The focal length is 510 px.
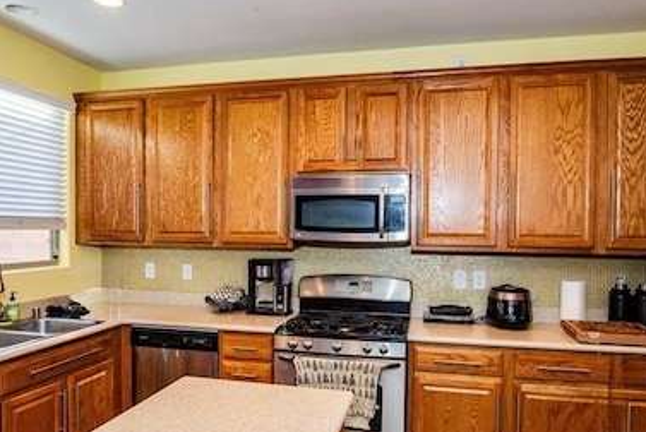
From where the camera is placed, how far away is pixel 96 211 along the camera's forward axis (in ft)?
11.7

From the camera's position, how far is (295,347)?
9.42ft

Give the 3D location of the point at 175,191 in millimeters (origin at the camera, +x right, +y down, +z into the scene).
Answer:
(-995, -161, 3416)

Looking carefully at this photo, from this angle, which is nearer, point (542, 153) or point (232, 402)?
point (232, 402)

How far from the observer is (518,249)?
3006 millimetres

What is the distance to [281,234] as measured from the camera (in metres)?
3.26

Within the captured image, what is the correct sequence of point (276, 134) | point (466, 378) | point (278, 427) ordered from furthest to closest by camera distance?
point (276, 134), point (466, 378), point (278, 427)

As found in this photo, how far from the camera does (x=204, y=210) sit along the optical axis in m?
3.36

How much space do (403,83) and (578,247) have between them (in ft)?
4.52

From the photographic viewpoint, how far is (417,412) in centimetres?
276

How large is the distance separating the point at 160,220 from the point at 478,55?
232cm

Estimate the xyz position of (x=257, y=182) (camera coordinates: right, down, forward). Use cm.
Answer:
(-43, -21, 331)

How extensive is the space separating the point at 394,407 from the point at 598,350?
107 cm

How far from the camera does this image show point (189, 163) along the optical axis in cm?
340

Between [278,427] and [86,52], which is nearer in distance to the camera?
[278,427]

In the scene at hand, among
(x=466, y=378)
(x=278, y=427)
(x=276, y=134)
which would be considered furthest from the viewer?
(x=276, y=134)

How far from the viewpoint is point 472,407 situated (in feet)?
8.92

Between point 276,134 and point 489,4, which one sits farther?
point 276,134

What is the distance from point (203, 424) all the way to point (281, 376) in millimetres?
1510

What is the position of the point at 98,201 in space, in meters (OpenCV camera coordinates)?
(-1.58, -0.10, 3.55)

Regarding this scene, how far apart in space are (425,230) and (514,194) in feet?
1.76

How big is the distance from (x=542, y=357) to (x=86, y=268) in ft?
10.1

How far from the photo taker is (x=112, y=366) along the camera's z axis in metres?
3.01
